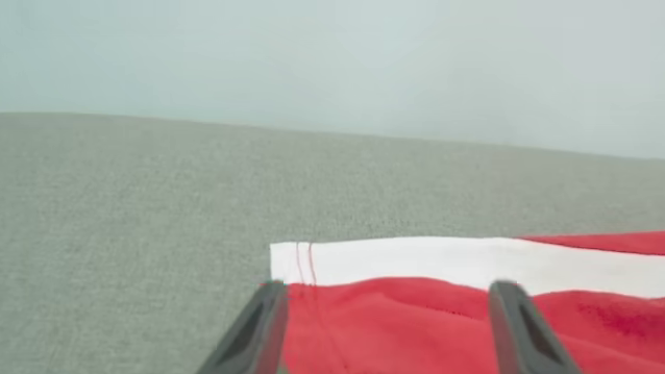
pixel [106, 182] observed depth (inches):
11
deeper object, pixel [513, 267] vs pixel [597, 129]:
pixel [597, 129]
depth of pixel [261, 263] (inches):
9
